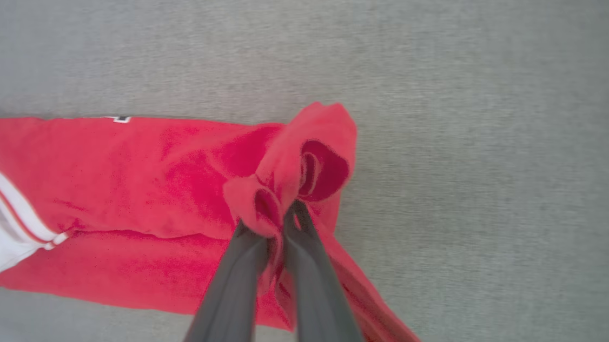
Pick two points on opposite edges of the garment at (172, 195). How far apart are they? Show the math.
Real size ~ 13.4 cm
Opposite edges: (172, 119), (172, 311)
Apparent size = 311 - 119 = 192 px
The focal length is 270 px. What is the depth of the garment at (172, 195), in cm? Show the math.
Distance from the camera = focal length * real size / apparent size = 270 * 13.4 / 192 = 18.8 cm
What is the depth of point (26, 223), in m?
0.192
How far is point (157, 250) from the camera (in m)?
0.183
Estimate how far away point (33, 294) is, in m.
0.234
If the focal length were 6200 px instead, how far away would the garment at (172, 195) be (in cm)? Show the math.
Distance from the camera = focal length * real size / apparent size = 6200 * 13.4 / 192 = 432.7 cm
